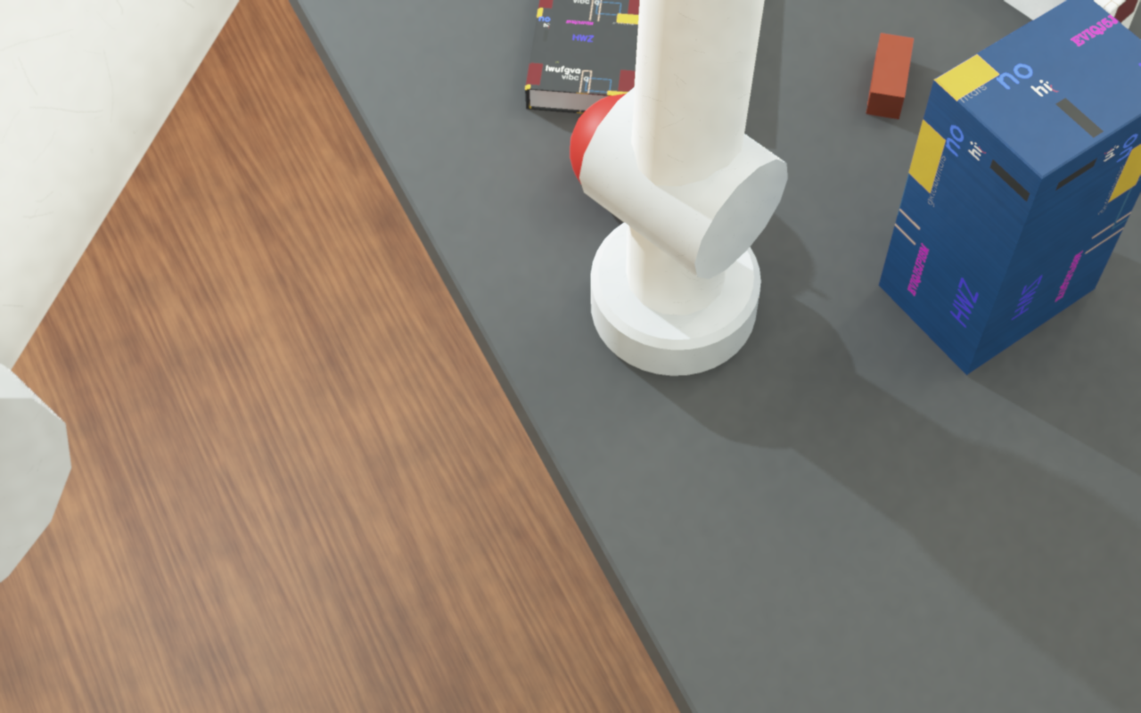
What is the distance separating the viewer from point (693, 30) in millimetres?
694

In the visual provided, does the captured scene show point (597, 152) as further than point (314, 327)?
No

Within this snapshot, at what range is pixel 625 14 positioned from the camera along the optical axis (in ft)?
3.327

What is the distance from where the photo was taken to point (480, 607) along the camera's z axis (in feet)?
5.460

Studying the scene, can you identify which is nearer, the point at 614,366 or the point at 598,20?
the point at 614,366

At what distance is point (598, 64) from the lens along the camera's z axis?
3.258ft

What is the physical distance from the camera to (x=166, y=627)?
5.435 feet

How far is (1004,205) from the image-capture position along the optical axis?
783 millimetres

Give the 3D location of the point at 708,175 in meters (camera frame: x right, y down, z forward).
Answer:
(0.066, -0.087, 0.778)

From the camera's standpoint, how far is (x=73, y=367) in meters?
1.819

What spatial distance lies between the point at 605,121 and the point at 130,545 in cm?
106.8

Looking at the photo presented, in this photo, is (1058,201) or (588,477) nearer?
(1058,201)

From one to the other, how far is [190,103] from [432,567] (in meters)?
0.704

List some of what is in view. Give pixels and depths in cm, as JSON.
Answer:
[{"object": "box", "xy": [1019, 182], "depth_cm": 76.3}]

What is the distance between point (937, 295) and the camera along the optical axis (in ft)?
2.886

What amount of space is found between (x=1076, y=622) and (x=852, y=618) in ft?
0.369

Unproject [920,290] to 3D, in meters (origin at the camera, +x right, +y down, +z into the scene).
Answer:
(0.191, -0.036, 0.893)

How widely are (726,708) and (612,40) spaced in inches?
16.61
